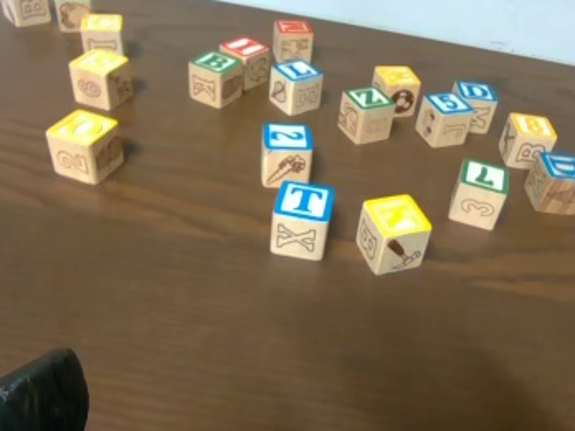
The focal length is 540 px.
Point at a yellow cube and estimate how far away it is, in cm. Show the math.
Position in the image: (394, 222)
Endpoints: (386, 196), (401, 269)
Size in pixels = √((401 - 386)² + (269 - 196)²) = 75 px
Actual size ≈ 4.1 cm
Depth = focal length × actual size / size in pixels = 540 × 4.1 / 75 = 29.5 cm
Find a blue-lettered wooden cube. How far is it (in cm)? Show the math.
Position in the image: (301, 203)
Endpoints: (295, 256), (307, 184)
Size in pixels = √((307 - 295)² + (256 - 184)²) = 73 px
Actual size ≈ 4.0 cm
Depth = focal length × actual size / size in pixels = 540 × 4.0 / 73 = 29.6 cm
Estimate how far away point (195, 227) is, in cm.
30.7
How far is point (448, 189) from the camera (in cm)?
36.6
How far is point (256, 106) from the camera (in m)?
0.41
